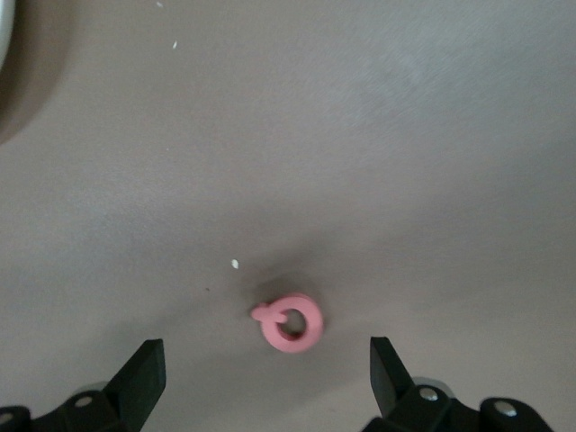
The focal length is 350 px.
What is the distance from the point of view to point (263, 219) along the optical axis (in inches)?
7.37

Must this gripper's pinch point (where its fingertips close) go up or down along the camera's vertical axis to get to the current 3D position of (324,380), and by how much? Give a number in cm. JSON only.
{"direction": "down", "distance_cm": 3.5}

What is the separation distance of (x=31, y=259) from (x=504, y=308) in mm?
266

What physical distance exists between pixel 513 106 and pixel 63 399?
0.986 ft

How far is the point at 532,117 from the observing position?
0.585 feet

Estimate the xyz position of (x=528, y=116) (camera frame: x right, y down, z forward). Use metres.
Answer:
(0.123, -0.052, 0.178)

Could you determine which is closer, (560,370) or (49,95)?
(49,95)

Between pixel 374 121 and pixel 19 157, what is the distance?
18.8cm

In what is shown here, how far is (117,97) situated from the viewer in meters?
0.18

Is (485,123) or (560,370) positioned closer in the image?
(485,123)

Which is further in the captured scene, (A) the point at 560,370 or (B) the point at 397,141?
(A) the point at 560,370

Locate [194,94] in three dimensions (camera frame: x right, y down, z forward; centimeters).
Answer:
(-4.9, -6.3, 17.7)

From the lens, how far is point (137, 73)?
176 millimetres

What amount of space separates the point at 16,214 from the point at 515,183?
269mm

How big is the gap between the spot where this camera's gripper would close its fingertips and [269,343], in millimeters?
28

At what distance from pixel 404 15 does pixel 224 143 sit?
4.33 inches

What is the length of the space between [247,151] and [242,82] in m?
0.04

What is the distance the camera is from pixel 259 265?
191mm

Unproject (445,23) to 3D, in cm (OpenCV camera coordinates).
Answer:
(7.7, -9.6, 17.1)

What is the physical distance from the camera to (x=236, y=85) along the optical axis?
177mm

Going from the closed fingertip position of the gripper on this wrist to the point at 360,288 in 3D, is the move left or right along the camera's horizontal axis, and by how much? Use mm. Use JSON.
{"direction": "right", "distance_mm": 50}

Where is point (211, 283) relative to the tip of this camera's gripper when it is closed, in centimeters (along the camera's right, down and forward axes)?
(-3.3, -2.3, 2.9)

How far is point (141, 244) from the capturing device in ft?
0.62

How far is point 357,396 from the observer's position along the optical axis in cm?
20.4

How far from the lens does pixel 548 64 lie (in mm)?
174
